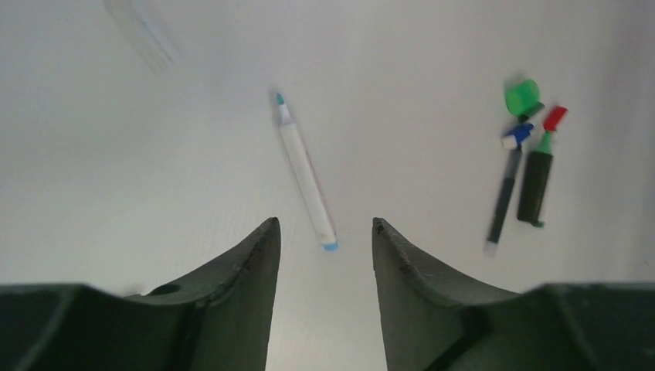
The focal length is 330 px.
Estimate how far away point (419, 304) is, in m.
0.066
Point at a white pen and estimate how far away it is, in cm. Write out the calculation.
Location: (294, 144)
Edge pixels: (276, 95), (331, 249)
Size in the image = sqrt((331 - 276)^2 + (249 - 95)^2) = 164 px
Physical size: about 11.4 cm
Distance = focal length * physical size / size in the image = 330 * 11.4 / 164 = 22.9 cm
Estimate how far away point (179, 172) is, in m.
0.194
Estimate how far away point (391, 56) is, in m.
0.260
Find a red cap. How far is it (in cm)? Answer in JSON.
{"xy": [558, 112], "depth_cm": 35.4}
